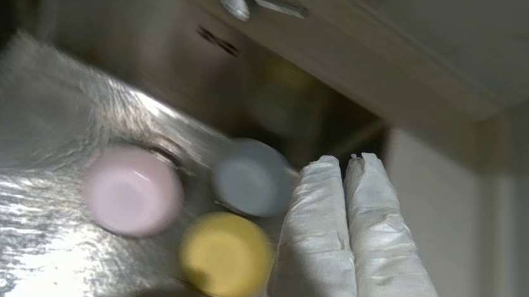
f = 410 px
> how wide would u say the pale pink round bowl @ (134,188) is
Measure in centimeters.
13.4 centimeters or so.
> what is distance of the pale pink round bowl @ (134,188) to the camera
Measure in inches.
Roughly 23.3 inches.
